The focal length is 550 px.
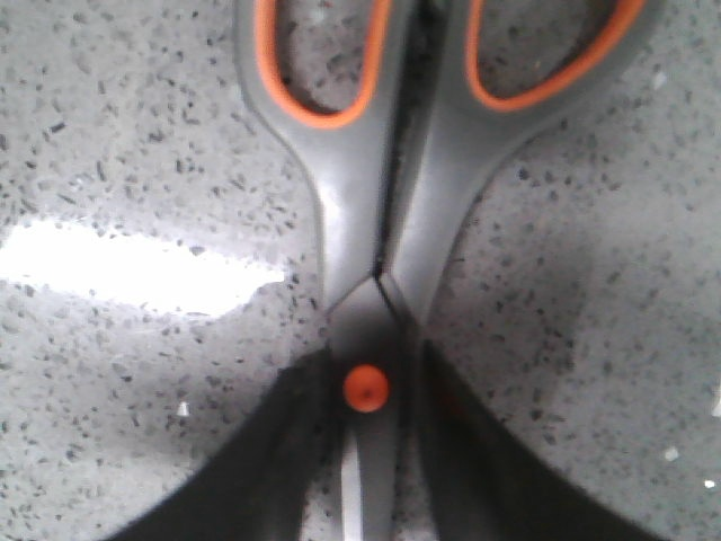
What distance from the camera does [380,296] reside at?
11.2 centimetres

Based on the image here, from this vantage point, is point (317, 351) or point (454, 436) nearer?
point (454, 436)

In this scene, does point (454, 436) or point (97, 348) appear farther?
point (97, 348)

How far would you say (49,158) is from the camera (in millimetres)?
115

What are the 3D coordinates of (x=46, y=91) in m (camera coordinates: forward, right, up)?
(0.113, -0.063, 0.033)

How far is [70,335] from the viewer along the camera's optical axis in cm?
12.1

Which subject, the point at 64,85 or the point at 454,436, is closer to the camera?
the point at 454,436

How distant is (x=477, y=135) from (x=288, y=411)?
2.51 inches

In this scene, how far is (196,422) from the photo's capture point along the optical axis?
4.93 inches

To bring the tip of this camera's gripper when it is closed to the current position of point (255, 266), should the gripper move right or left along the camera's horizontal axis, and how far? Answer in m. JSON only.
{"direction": "left", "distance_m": 0.025}

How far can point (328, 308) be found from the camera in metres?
0.114

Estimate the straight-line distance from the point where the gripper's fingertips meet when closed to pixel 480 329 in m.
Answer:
0.030

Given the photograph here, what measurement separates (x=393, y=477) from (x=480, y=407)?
3.7cm

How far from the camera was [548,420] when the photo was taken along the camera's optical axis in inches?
5.05

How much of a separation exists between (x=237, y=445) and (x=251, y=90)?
2.58 inches

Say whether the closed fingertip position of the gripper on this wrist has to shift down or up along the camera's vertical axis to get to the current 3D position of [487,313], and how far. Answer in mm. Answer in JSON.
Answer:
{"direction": "up", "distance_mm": 19}

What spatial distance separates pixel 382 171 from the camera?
11.0 cm

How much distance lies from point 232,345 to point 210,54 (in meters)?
0.061

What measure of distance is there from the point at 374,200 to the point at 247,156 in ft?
0.095

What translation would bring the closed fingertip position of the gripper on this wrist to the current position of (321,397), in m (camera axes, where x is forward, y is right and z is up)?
(0.002, -0.011, 0.002)

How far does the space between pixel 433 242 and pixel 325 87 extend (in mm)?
39

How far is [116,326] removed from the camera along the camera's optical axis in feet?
0.397

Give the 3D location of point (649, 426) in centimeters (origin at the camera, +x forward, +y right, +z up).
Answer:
(13.0, 6.8, -3.9)

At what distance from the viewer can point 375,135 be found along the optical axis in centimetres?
10.9

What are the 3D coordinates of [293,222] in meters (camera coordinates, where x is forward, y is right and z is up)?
(0.119, -0.014, 0.008)
